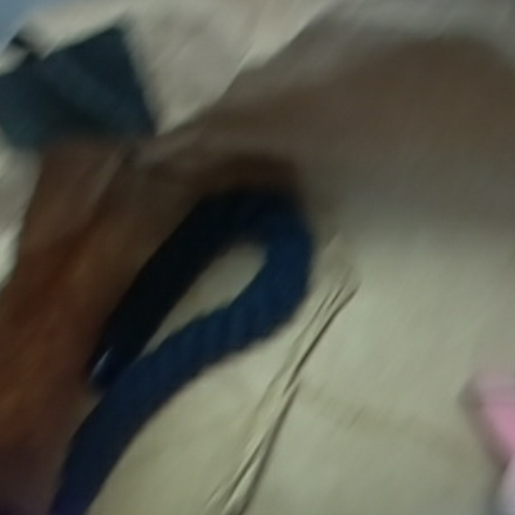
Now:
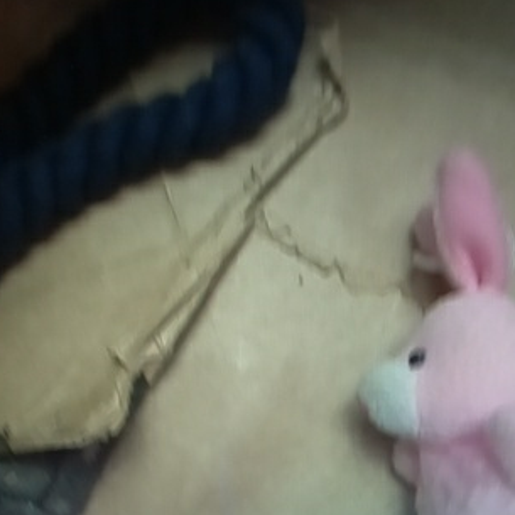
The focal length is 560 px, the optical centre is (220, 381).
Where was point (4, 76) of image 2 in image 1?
[106, 297]
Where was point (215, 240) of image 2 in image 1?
[271, 403]
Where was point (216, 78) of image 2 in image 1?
[255, 292]
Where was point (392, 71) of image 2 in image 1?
[388, 251]
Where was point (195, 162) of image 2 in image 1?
[249, 345]
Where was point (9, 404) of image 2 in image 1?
out of view
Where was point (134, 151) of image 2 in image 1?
[204, 352]
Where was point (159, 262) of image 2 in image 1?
[234, 423]
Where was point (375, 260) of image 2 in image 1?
[392, 403]
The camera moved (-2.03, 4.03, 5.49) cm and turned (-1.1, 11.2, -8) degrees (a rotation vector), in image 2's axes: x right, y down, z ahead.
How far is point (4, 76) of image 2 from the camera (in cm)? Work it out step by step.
In image 1: (106, 297)
Lens distortion: too large to triangulate
Estimated depth: about 15.4 cm
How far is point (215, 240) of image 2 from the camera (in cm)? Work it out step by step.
In image 1: (271, 403)
Lens distortion: small
With the camera's turn undone = (271, 403) rotated by (1.1, -11.2, 8) degrees = (159, 391)
Parallax in y = 391 - 240 = 151 px
Pixels from centre = 391 - 381 = 10 px
Depth = (focal length * move down - pixels from centre * move ahead) / parallax = (560 * 4.03 - 10 * 5.49) / 151 = (2256.8 - 54.9) / 151 = 2201.9 / 151 = 14.6 cm
